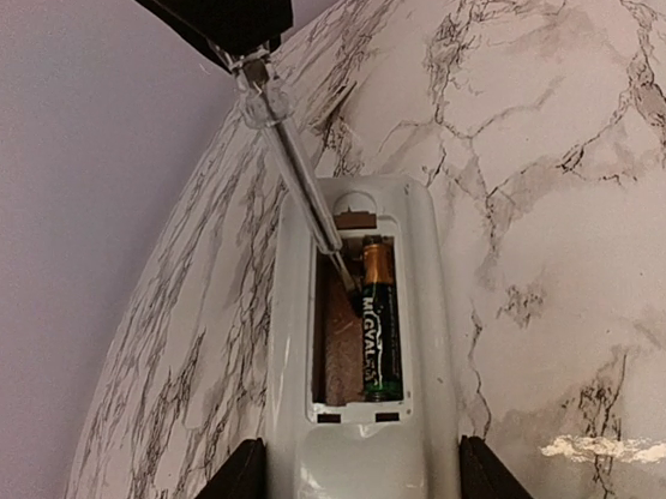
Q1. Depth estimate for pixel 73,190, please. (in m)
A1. 0.538 m

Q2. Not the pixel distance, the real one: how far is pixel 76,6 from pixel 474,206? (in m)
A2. 0.776 m

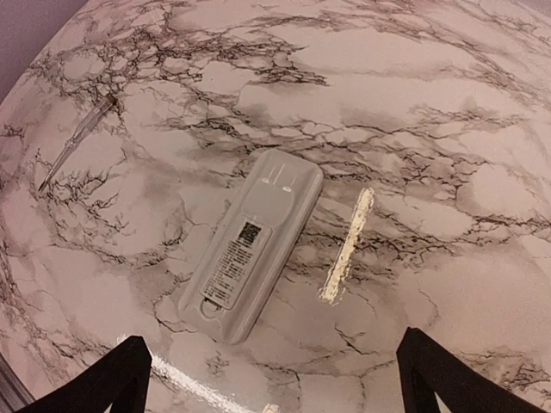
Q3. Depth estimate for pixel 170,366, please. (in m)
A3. 0.179 m

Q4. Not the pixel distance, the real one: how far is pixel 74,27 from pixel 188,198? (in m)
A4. 0.473 m

